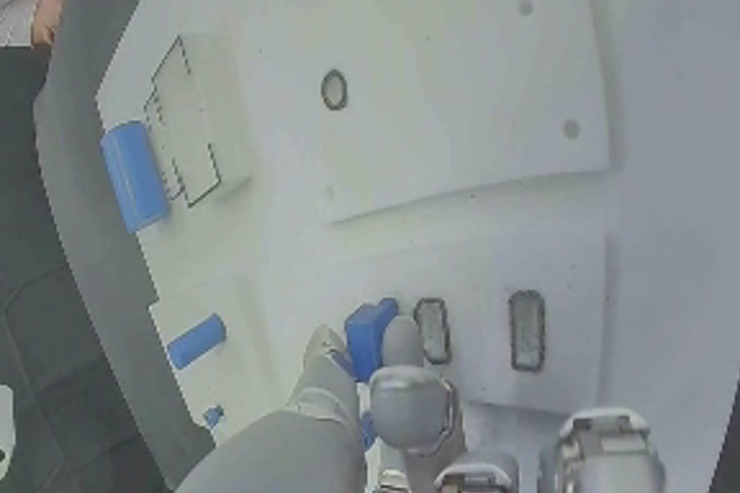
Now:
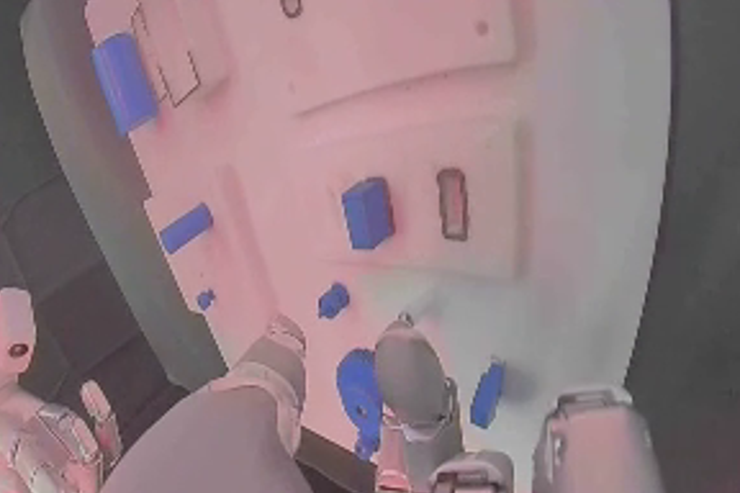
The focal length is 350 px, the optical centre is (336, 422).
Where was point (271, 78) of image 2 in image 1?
[304, 178]
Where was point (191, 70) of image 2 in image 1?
[211, 166]
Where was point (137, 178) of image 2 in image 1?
[144, 280]
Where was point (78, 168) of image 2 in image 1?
[83, 262]
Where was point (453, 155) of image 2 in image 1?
[531, 276]
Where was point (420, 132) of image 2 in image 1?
[489, 248]
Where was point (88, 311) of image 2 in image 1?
[88, 407]
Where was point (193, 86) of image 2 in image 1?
[213, 184]
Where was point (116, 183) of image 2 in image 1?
[122, 283]
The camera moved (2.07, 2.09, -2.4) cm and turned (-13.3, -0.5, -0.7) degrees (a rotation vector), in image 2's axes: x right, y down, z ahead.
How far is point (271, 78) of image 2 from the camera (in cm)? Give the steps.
Match in image 1: (304, 178)
Lens distortion: too large to triangulate
Estimated depth ~ 14.1 cm
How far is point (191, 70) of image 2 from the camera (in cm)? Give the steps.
Match in image 1: (211, 166)
Lens distortion: too large to triangulate
Estimated depth ~ 14.5 cm
